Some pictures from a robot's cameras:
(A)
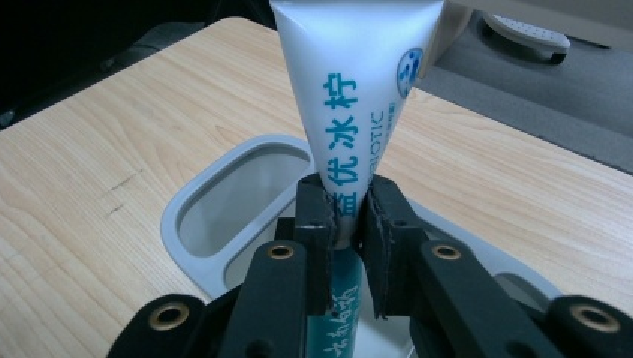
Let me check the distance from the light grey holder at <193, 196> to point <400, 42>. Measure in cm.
10.6 cm.
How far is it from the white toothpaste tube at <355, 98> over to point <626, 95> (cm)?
179.7 cm.
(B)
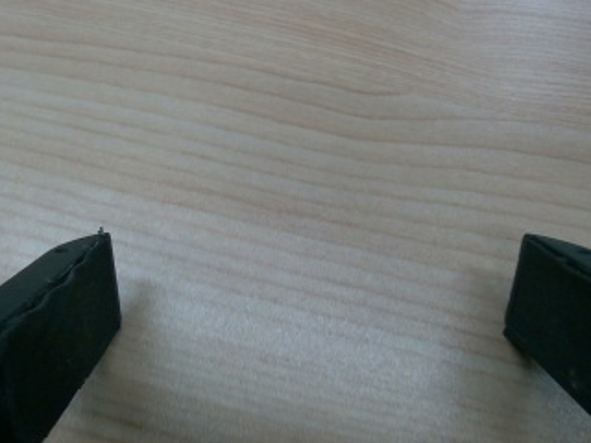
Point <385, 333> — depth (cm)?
10.3 cm.
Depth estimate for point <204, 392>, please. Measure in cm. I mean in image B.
9.5 cm.
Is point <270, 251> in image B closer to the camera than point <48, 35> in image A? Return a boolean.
True
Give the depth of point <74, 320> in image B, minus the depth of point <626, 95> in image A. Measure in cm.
-125.2 cm.
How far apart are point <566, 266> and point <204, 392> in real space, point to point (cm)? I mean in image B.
8.1 cm.
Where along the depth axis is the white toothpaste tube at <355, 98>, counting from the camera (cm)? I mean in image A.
7.1 cm.
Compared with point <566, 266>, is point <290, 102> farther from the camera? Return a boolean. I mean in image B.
True
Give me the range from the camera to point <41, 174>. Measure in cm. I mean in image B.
11.4 cm.
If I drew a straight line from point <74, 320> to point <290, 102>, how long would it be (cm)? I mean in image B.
8.9 cm.
